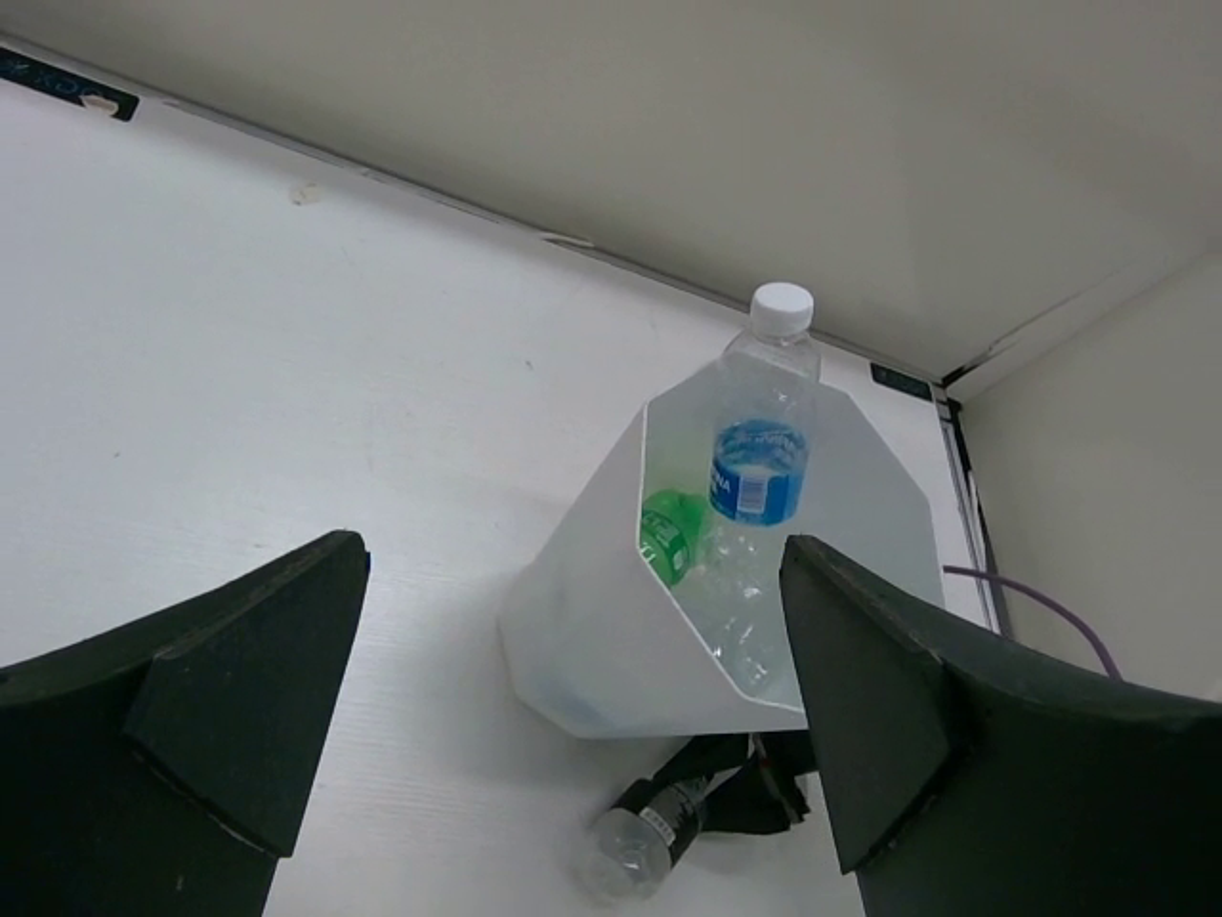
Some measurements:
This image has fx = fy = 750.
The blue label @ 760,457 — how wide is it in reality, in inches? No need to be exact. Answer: 2
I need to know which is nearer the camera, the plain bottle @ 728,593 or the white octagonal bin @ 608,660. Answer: white octagonal bin
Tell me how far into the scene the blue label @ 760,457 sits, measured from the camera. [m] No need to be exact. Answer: 0.45
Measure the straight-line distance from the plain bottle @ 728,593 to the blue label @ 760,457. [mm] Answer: 130
